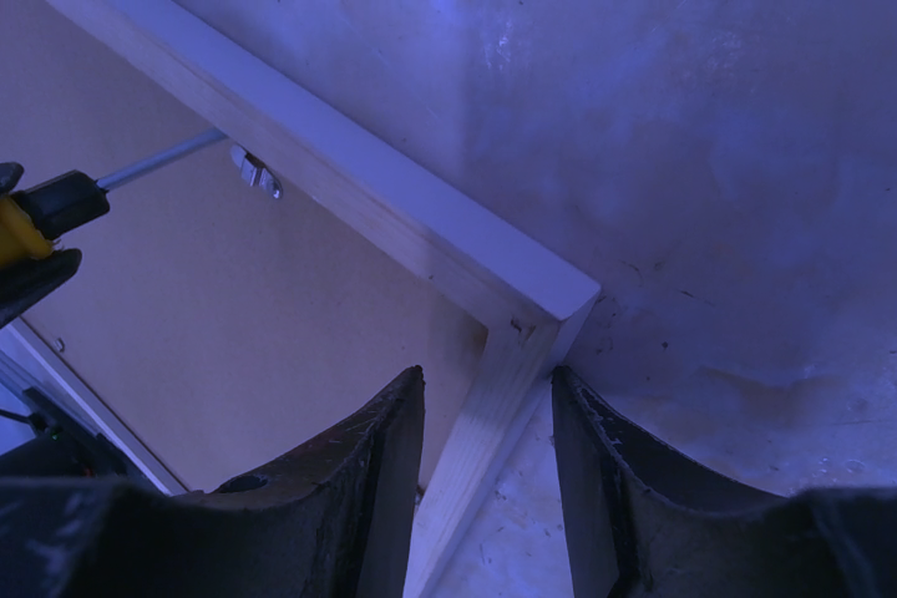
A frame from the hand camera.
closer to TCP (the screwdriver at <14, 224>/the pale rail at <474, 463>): the pale rail
